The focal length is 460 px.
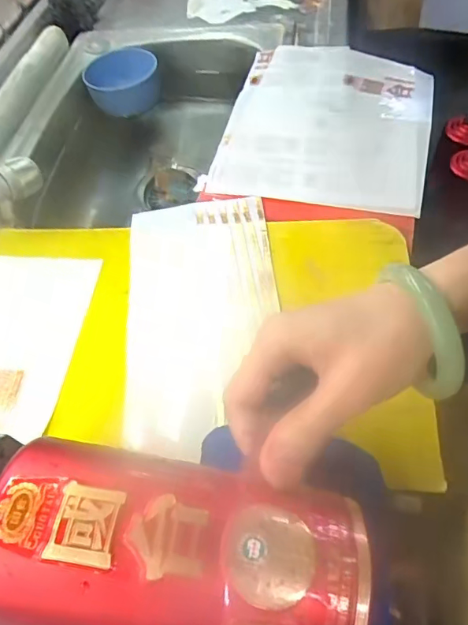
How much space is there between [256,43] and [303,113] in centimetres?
21.9

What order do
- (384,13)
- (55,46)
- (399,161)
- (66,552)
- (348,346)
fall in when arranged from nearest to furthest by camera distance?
(66,552), (348,346), (399,161), (55,46), (384,13)

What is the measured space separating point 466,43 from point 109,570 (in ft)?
7.641

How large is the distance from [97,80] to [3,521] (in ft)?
2.207

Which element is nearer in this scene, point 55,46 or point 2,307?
point 2,307

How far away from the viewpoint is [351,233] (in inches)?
16.77

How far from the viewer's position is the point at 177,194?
26.69 inches

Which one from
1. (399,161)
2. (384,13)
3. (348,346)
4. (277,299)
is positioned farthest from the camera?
(384,13)

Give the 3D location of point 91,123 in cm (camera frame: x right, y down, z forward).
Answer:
(-22.2, -29.4, 71.7)

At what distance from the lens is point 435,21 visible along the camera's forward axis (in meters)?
2.110

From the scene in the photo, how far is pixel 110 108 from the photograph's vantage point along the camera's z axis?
0.707 metres

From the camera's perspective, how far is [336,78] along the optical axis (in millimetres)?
594

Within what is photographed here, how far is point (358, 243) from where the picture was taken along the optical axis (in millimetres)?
416

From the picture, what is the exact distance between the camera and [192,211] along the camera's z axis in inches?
18.39

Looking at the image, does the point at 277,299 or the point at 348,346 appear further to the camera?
the point at 277,299

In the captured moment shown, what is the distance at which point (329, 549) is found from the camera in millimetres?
197

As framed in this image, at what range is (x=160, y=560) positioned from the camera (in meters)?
0.187

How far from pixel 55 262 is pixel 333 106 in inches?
14.73

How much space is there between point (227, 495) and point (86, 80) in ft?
2.199

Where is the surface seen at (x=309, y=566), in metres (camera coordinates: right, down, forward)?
(0.032, 0.107, 0.193)

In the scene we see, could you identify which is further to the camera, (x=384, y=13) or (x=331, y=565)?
(x=384, y=13)

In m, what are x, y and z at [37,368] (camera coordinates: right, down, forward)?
(-0.169, 0.048, 0.396)

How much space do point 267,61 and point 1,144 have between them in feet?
1.209
